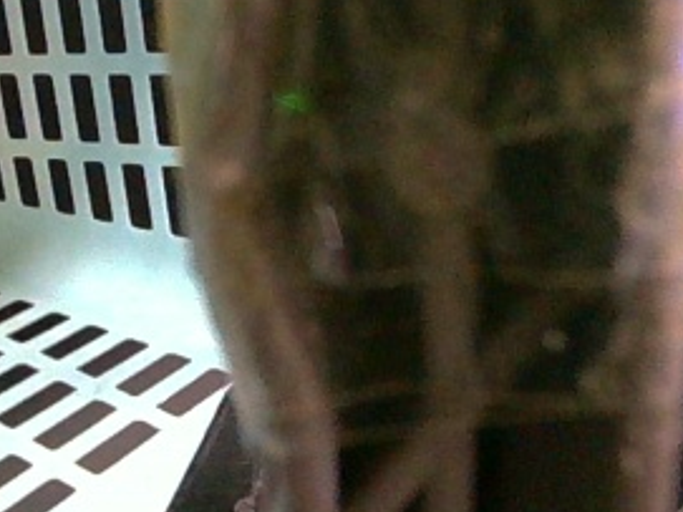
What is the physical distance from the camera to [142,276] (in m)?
0.28

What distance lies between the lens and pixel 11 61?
27.9 centimetres

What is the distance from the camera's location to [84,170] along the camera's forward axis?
0.932ft

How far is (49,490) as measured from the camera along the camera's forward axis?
0.22 metres

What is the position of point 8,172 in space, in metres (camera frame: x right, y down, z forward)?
(-0.100, -0.025, 0.293)

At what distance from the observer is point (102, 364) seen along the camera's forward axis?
255 mm

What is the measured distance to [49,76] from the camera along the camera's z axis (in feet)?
0.91

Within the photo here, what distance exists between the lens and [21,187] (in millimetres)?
293

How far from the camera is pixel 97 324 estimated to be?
0.27m

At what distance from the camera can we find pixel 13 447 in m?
0.23
